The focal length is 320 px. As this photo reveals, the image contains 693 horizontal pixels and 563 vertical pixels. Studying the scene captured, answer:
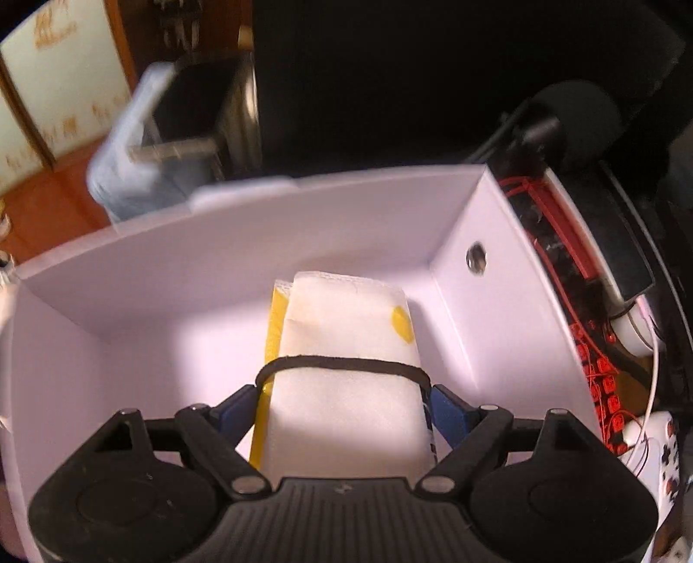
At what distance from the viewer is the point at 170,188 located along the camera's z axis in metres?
0.200

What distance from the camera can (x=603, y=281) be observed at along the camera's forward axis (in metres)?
0.173

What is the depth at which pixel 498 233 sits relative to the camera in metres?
0.175

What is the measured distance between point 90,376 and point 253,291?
5.36 inches

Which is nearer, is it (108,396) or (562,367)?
(562,367)

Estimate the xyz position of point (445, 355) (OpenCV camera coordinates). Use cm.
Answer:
(7.6, 3.2, 23.4)

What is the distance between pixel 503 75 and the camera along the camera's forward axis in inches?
6.23

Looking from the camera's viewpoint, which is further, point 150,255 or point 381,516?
point 150,255

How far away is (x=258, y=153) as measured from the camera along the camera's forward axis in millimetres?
216

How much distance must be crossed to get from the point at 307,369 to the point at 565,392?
5.40 inches

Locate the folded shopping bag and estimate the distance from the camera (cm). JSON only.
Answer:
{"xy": [346, 346], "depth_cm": 14.3}

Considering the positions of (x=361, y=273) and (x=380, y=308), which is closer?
(x=380, y=308)

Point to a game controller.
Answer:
(662,459)

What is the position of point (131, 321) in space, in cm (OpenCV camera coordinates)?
(-14.7, 0.5, 18.6)

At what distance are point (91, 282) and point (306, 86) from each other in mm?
175

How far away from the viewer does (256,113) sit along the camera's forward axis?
20.7 cm

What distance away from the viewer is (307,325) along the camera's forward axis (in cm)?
15.1

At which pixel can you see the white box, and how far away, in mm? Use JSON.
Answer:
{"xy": [173, 269], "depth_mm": 156}

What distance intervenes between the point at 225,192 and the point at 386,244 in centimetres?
12.1

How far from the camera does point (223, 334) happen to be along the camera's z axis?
222mm
